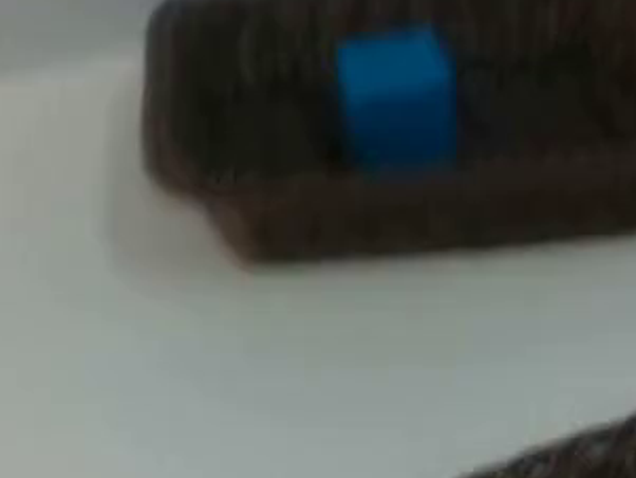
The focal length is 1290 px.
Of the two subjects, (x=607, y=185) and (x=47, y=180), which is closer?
(x=607, y=185)

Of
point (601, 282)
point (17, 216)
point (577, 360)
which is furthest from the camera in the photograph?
point (17, 216)

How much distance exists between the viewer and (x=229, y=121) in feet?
2.30

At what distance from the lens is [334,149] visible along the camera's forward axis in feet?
2.23

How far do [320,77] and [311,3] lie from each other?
0.131 feet

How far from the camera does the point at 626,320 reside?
591mm

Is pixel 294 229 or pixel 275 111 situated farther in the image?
pixel 275 111

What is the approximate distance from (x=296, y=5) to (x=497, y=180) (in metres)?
0.19

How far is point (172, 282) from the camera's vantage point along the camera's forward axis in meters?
0.63

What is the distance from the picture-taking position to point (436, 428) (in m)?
0.55

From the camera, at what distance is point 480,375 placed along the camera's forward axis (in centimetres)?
56.9

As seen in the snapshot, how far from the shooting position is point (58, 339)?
60.1 centimetres

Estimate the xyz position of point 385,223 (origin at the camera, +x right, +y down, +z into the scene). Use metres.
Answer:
(0.032, -0.007, 0.606)

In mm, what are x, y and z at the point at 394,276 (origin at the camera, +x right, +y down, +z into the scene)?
(37, 18, 624)

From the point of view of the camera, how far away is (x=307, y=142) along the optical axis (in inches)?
27.05

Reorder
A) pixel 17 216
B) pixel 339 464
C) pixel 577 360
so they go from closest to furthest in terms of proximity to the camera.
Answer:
pixel 339 464 < pixel 577 360 < pixel 17 216

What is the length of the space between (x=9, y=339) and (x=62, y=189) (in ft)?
0.38

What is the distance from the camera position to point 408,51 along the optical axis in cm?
64.7

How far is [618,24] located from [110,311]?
12.53 inches

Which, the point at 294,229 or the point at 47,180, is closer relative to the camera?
the point at 294,229

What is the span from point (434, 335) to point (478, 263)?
0.180ft

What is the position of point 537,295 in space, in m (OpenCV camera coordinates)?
(0.103, 0.026, 0.608)

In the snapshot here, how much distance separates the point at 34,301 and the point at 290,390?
0.14m
